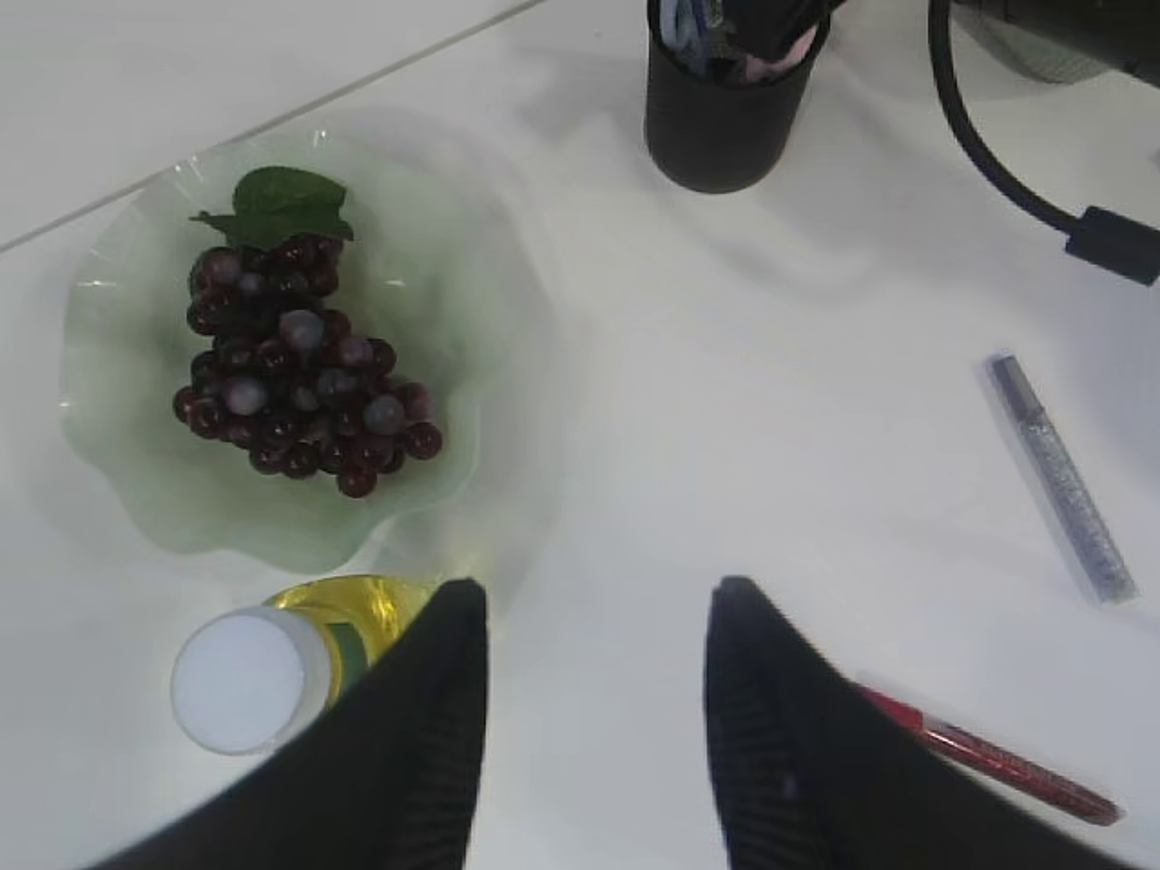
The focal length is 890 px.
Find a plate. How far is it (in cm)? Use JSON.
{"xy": [425, 285], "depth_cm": 48.2}
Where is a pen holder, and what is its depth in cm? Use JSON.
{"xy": [715, 135], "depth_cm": 44.0}
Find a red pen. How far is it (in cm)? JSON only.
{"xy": [952, 744], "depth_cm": 42.0}
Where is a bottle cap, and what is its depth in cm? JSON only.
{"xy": [251, 675], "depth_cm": 25.1}
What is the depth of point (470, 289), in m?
0.449
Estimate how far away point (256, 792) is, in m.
0.072
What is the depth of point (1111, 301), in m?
0.474
